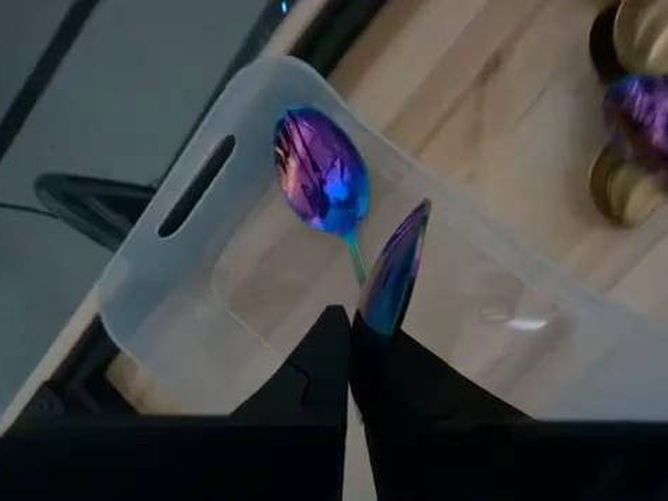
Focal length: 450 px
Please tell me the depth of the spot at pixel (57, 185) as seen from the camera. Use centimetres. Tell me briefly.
The depth of the spot at pixel (57, 185) is 23.8 centimetres.
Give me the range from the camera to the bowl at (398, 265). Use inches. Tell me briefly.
The estimated depth of the bowl at (398, 265) from the camera is 3.6 inches.
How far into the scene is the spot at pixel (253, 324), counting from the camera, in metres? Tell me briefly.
Measured from the camera, the spot at pixel (253, 324) is 0.257 metres away.
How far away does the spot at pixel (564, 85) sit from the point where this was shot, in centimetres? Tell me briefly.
From the lens, the spot at pixel (564, 85) is about 22.1 centimetres away.
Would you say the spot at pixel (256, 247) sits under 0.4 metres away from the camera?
Yes.
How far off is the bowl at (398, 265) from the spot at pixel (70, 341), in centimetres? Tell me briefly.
From the spot at pixel (70, 341) to the bowl at (398, 265) it is 25.2 centimetres.
